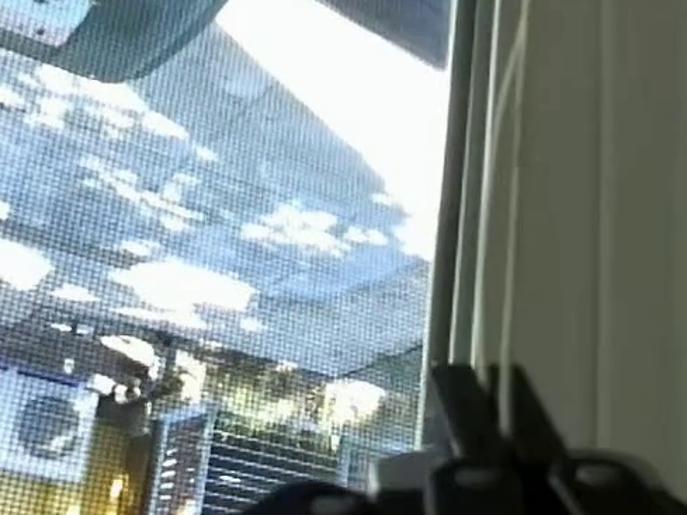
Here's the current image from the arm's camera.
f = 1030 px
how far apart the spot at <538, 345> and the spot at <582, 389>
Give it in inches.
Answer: That's roughly 0.6 inches.
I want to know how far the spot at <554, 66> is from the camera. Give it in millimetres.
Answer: Its depth is about 275 millimetres.
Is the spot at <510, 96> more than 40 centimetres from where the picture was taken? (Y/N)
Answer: N
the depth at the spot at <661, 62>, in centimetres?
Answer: 28.4 centimetres from the camera.
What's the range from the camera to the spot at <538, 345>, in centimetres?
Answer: Around 24.3 centimetres.
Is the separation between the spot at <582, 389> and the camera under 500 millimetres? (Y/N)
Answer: Y
